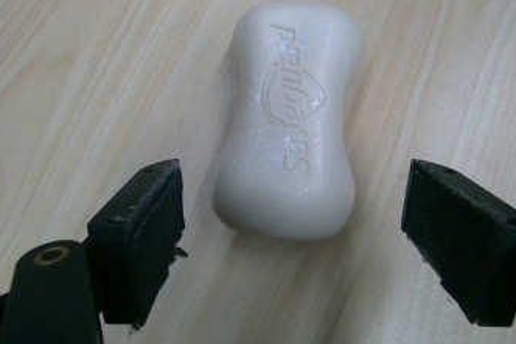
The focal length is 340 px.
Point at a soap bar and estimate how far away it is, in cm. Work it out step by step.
Position in the image: (288, 117)
Endpoints: (280, 237), (287, 2)
Apparent size = √((287 - 280)² + (237 - 2)²) = 235 px
Physical size ≈ 8.7 cm
Depth = focal length × physical size / apparent size = 340 × 8.7 / 235 = 12.6 cm
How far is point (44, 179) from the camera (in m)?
0.149
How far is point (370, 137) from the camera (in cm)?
14.3
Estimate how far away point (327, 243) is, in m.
0.134
